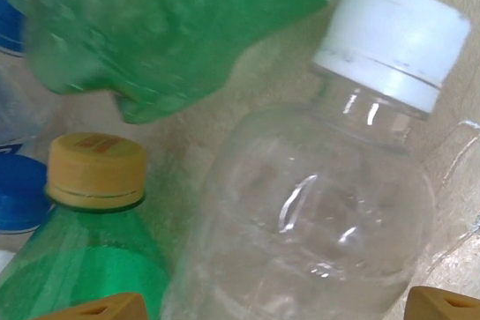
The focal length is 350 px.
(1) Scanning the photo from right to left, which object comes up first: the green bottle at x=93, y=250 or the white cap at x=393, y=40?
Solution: the white cap
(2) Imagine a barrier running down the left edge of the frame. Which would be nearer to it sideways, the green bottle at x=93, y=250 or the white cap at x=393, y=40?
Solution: the green bottle
